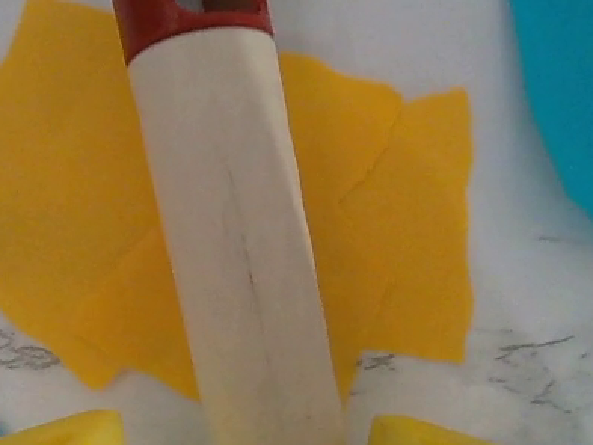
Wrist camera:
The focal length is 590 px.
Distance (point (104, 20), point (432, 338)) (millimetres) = 81
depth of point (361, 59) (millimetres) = 107
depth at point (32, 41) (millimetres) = 102
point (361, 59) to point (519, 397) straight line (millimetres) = 66
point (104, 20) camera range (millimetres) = 104
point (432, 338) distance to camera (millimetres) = 106
